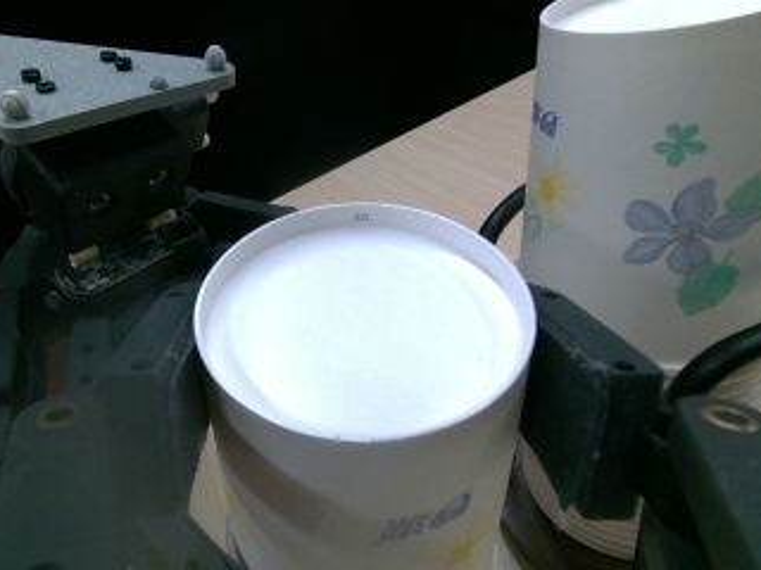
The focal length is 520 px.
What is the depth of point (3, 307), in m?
0.142
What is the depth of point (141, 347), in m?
0.076
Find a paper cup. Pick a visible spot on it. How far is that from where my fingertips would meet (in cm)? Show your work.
Where the fingertips would meet: pixel (351, 314), depth ~ 11.2 cm
Paper cup: pixel (365, 324), depth ~ 8.2 cm
Forward = object depth - fingertip depth = 8.2 - 11.2 = -3.0 cm
Right of the fingertips ~ 0.0 cm
Down from the fingertips ~ 0.0 cm
Straight-line distance = sqrt(forward**2 + right**2 + down**2) = sqrt((-3.0)**2 + 0.0**2 + 0.0**2) = 3.0 cm
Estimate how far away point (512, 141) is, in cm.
46.6
